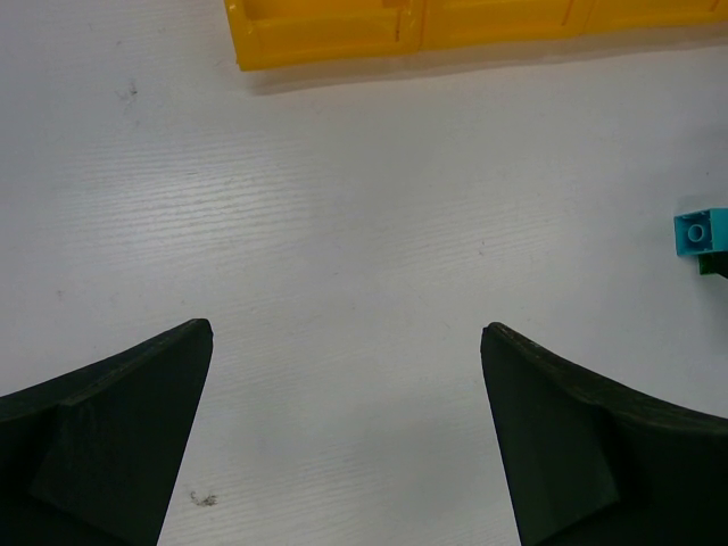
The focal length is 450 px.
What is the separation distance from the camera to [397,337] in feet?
1.011

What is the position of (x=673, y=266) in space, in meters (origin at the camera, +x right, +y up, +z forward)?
(0.245, 0.010, 0.342)

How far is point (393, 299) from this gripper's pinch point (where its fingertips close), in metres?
0.163

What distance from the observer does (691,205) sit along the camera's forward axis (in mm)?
347

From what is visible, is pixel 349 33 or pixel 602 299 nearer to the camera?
pixel 349 33

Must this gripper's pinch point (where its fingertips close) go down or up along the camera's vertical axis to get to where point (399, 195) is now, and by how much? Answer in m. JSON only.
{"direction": "up", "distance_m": 0.077}

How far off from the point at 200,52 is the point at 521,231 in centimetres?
25.8

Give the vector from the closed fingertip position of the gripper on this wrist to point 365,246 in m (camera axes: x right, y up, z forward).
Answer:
(0.010, 0.040, 0.159)

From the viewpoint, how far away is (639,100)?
347mm

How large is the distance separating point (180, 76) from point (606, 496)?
32.7cm

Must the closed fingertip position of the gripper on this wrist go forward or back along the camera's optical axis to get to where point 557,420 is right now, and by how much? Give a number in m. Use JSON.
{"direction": "back", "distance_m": 0.059}

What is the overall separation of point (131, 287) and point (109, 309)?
0.77 inches

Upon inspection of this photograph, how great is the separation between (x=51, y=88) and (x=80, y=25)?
0.046 metres

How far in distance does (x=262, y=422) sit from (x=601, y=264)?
27.1 cm

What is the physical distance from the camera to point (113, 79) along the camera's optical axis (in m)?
0.292

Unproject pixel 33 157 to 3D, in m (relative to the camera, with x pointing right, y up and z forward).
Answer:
(-0.209, 0.079, 0.282)

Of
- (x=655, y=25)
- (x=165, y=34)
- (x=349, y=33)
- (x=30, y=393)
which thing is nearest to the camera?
(x=30, y=393)

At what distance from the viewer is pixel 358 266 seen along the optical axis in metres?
0.307

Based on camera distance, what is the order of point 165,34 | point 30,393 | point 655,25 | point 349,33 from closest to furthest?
point 30,393 < point 349,33 < point 165,34 < point 655,25

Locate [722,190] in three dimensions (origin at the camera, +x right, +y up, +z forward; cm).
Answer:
(29.2, 7.2, 35.2)

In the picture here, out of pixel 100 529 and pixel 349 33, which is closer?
pixel 100 529

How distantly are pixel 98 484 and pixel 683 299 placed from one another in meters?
0.397

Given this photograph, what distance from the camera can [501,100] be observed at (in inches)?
12.99

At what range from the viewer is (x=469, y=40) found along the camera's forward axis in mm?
298

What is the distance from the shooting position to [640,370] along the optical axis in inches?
13.10

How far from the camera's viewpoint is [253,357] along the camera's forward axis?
29.4 cm

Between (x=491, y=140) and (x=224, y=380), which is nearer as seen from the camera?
(x=224, y=380)
